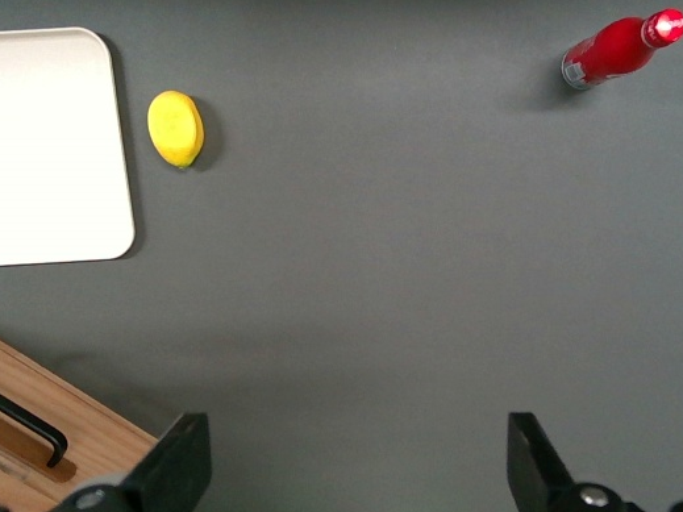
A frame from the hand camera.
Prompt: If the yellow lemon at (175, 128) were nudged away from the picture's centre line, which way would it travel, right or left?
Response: left

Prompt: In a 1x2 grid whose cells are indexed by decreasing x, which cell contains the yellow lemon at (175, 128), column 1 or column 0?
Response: column 1

